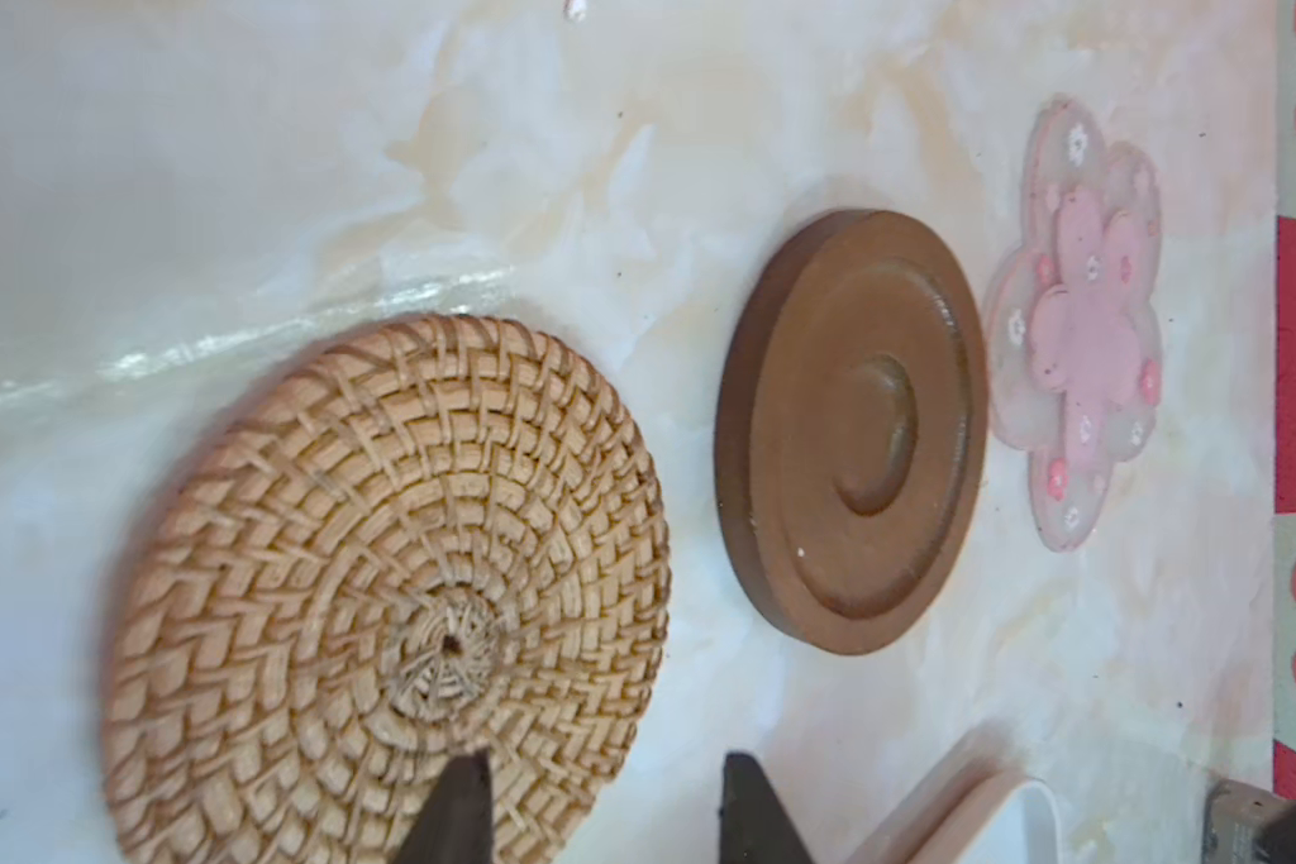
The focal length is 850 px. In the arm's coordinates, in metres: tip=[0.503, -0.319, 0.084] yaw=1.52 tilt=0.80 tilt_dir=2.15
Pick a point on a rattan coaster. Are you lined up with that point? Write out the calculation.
Rattan coaster: pixel (385, 641)
Going straight down, the gripper lands at: (371, 619)
Gap right in the image ≈ 0.002 m
Gap up in the image ≈ -0.004 m
Image right, in the arm's axes = (cos(yaw), sin(yaw)) = (cos(1.52), sin(1.52)) = (0.051, 0.999)
Image up, in the arm's axes = (-sin(yaw), cos(yaw)) = (-0.999, 0.051)
Move = gap right × image right + gap up × image up = 0.002 × (0.051, 0.999) + (-0.004) × (-0.999, 0.051) = (0.004, 0.002) m
Goal = tip + move = (0.503, -0.319) + (0.004, 0.002) = (0.507, -0.317) m
Distance to move = √(0.004² + 0.002²) = 0.004 m
Lined up (within 0.02 m)? 0.004 < 0.02, so yes
